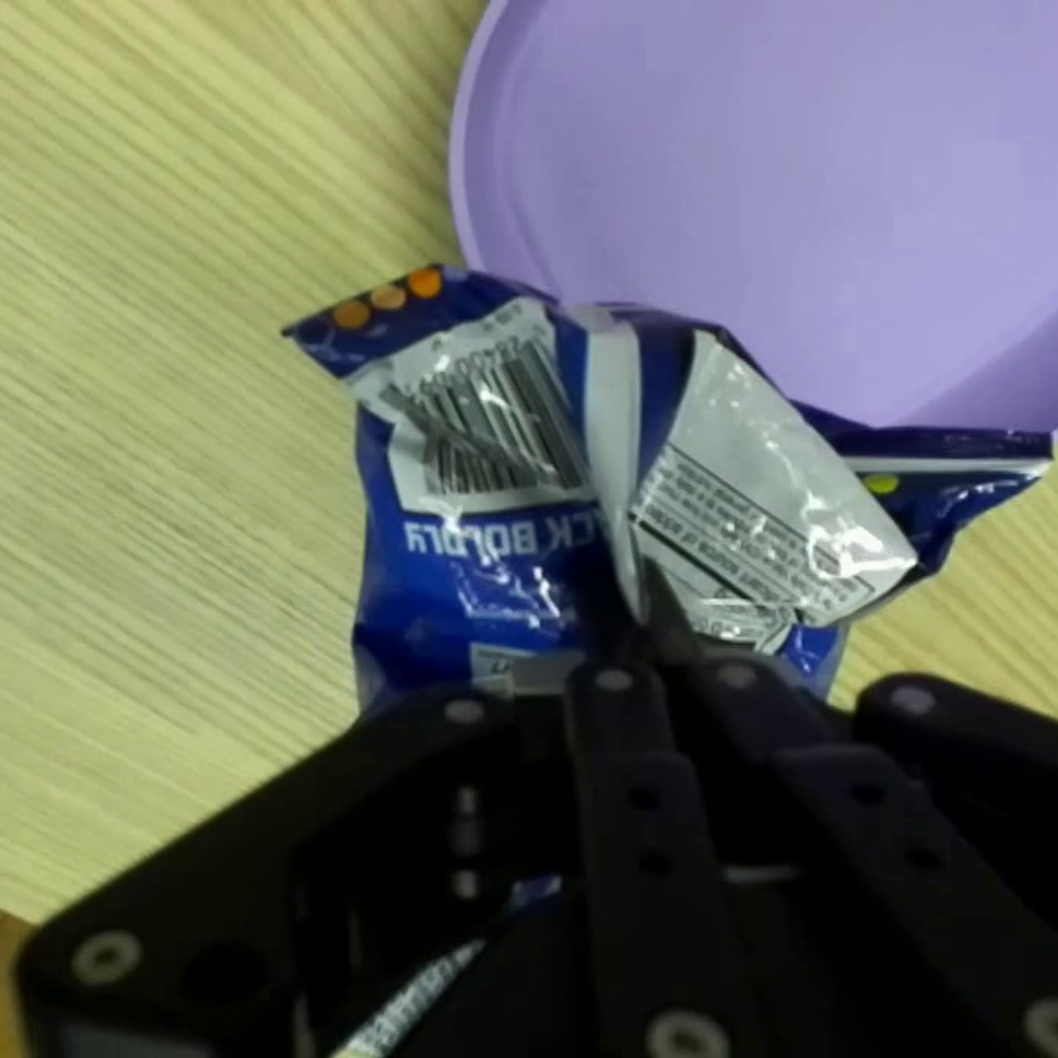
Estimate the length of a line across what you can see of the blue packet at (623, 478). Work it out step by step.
True size ≈ 10.4 cm
Edge pixels: (364, 490), (1048, 461)
Apparent size = √((1048 − 364)² + (490 − 461)²) = 685 px
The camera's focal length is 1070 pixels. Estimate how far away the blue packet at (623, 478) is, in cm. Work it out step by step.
Depth = focal length × true size ÷ apparent size = 1070 × 10.4 ÷ 685 = 16.2 cm
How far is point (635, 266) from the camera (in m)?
0.287
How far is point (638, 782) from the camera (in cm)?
9.7
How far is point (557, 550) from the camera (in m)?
0.154
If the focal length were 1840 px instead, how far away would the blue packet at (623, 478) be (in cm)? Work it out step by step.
Depth = focal length × true size ÷ apparent size = 1840 × 10.4 ÷ 685 = 27.9 cm
